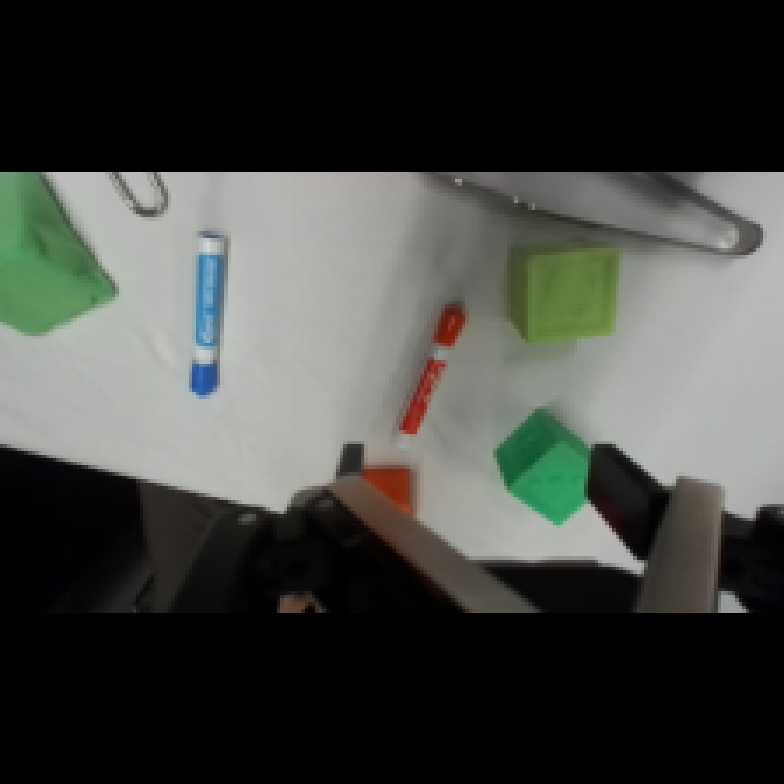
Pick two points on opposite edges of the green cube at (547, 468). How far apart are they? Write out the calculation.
Actual size ≈ 7.2 cm
Edges: (514, 435), (583, 504)
Size in pixels = √((583 - 514)² + (504 - 435)²) = 98 px
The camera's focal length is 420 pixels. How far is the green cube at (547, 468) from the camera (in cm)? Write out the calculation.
Depth = focal length · actual size / size in pixels = 420 · 7.2 / 98 = 30.9 cm
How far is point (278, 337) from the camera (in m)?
0.325
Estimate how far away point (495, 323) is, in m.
0.319
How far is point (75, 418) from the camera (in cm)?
35.5
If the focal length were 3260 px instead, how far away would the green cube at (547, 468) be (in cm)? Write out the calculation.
Depth = focal length · actual size / size in pixels = 3260 · 7.2 / 98 = 239.5 cm
